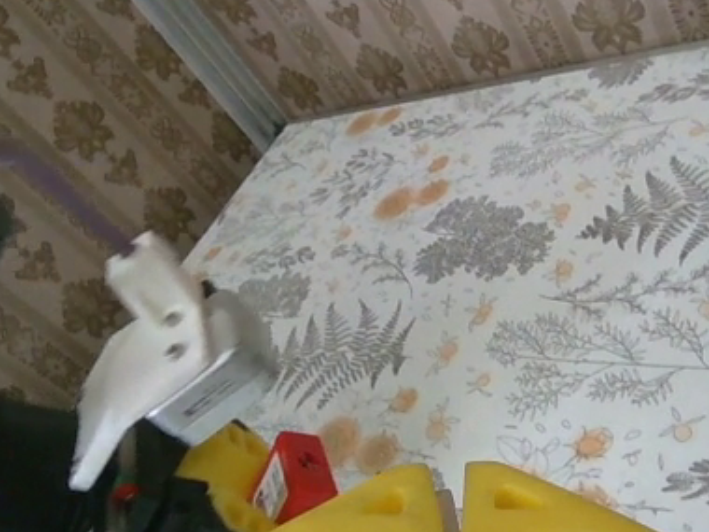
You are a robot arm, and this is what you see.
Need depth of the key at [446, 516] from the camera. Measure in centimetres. 7.8 cm
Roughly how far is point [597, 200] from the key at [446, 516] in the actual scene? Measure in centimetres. 46.1 cm
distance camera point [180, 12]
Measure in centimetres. 88.3 cm
